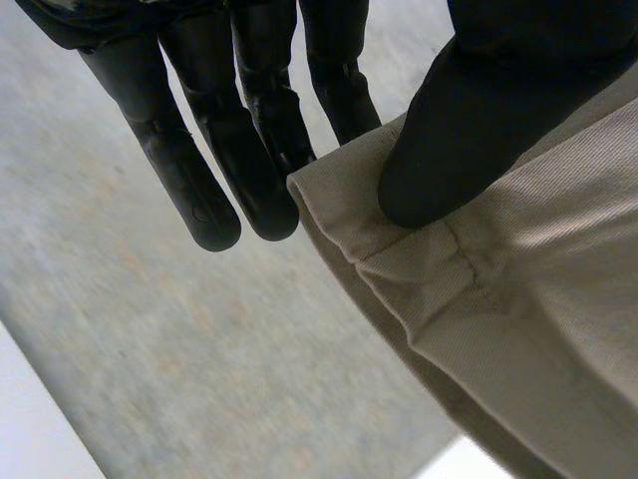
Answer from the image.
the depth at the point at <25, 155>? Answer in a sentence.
The point at <25, 155> sits about 0.684 m away.
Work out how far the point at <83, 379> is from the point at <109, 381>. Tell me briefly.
0.042 m or so.
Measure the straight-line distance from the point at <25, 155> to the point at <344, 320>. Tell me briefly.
roughly 0.635 m
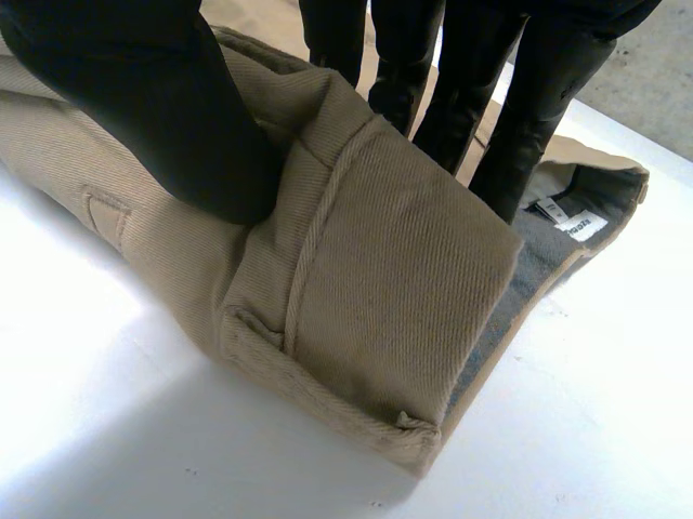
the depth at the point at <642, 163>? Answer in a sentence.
The point at <642, 163> sits about 0.519 m away.
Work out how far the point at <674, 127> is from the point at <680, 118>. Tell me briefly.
0.012 m or so.
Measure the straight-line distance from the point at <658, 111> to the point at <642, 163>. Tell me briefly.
roughly 0.126 m
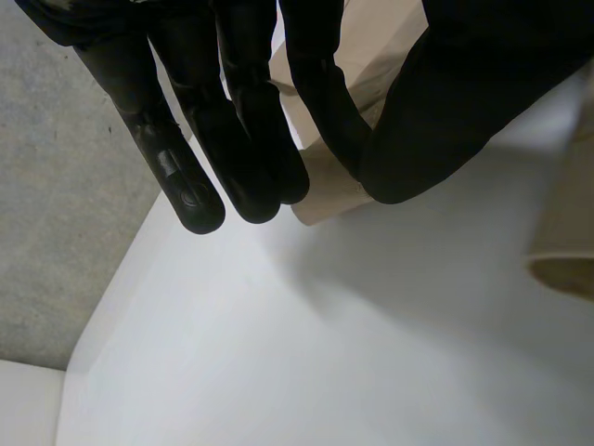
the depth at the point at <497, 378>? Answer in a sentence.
The point at <497, 378> sits about 0.098 m away.
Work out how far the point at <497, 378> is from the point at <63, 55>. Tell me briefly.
0.568 m or so.
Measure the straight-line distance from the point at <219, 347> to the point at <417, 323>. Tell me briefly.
roughly 0.130 m
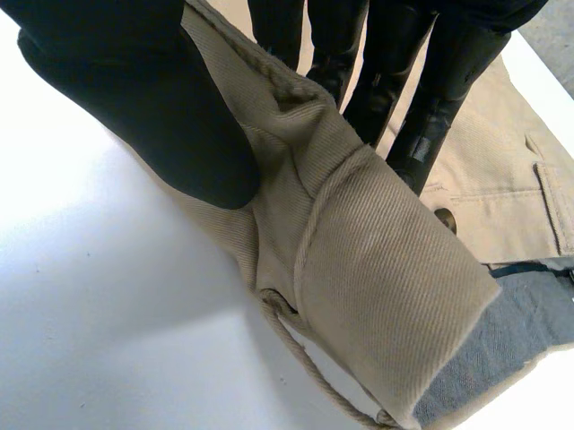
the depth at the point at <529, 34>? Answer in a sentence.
The point at <529, 34> sits about 0.647 m away.
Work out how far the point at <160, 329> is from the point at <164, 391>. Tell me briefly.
0.039 m or so.
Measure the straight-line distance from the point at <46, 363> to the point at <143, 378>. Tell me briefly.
roughly 0.059 m
